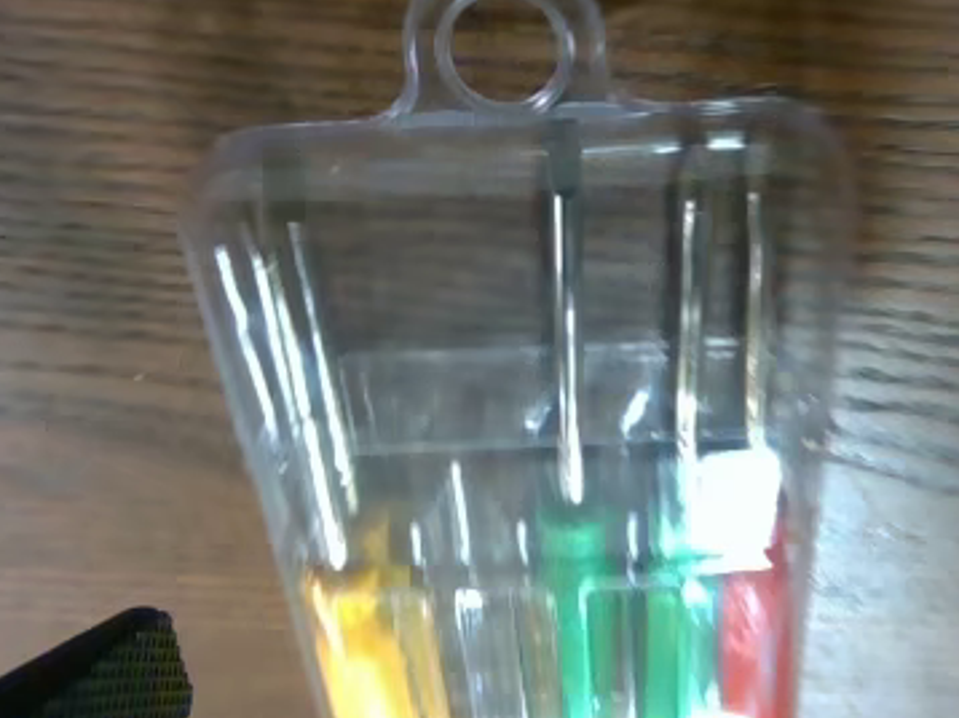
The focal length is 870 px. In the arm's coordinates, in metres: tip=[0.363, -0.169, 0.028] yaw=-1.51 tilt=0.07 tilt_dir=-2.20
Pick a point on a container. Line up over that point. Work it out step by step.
Container: at (518, 285)
Where the gripper would land: (585, 472)
Error right in the image ≈ -0.008 m
Error up in the image ≈ 0.028 m
Image right, in the arm's axes = (cos(yaw), sin(yaw)) = (cos(-1.51), sin(-1.51)) = (0.061, -0.998)
Image up, in the arm's axes = (-sin(yaw), cos(yaw)) = (0.998, 0.061)
Move = error right × image right + error up × image up = -0.008 × (0.061, -0.998) + 0.028 × (0.998, 0.061) = (0.027, 0.010) m
New position = tip + move = (0.363, -0.169) + (0.027, 0.010) = (0.390, -0.159) m
Length of the move = √(0.027² + 0.010²) = 0.029 m
Lined up already (within 0.02 m)? 0.029 ≥ 0.02, so no
